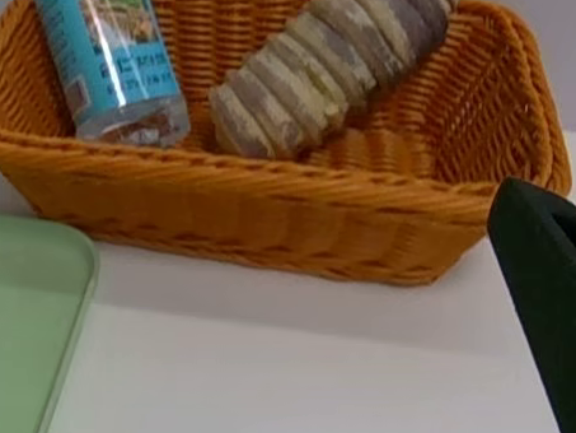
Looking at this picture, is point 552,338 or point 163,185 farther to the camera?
point 163,185

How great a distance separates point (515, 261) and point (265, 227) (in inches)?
11.41

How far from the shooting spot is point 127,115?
1.447 feet

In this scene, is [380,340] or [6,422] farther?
[380,340]

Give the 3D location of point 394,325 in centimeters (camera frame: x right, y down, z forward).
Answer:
(5.2, 5.6, 44.1)

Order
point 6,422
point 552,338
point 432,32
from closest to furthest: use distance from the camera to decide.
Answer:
point 552,338
point 6,422
point 432,32

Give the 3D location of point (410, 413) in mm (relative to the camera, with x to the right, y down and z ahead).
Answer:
(54, 91, 400)

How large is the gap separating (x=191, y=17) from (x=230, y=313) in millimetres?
197

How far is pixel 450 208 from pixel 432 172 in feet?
0.45

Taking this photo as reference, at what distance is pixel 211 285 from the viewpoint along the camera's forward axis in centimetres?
44.4

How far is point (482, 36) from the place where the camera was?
510 millimetres

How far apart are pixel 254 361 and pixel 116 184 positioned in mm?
111

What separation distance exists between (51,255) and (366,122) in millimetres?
213

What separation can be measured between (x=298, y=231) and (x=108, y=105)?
0.12 metres

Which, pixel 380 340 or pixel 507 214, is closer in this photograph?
pixel 507 214

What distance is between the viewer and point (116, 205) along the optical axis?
1.377 feet

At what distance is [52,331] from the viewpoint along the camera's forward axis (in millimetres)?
400

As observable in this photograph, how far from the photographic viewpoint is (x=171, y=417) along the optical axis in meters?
0.38

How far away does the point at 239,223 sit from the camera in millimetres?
419

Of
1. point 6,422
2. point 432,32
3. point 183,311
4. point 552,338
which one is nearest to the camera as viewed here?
point 552,338

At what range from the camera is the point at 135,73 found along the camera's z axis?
0.44 metres

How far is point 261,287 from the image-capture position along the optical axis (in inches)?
17.66

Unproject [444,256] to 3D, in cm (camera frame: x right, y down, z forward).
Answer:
(7.3, 2.0, 42.7)
